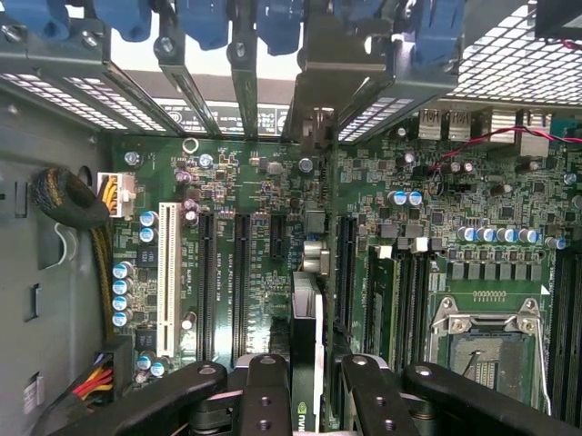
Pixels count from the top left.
how far between the graphics card at (306, 335) and the point at (340, 243)
Answer in m. Digits only. 0.093
how far between the point at (92, 30) and the motherboard at (264, 182)
Answer in m. Digits only. 0.125
how far between the point at (406, 341) and the point at (285, 224)
Answer in m. Digits only. 0.105
how far between the point at (233, 81) and the point at (464, 286)
Answer in m. Digits only. 0.189
Work out how far the graphics card at (306, 335) is from the camera's viewpoint. Answer in m. Digits only. 0.127
Between the point at (233, 81) and the point at (285, 224), which is at greater depth? point at (285, 224)
Work out how far the motherboard at (264, 182) is from the camera's viewpoint. Answer in m. Digits only. 0.211
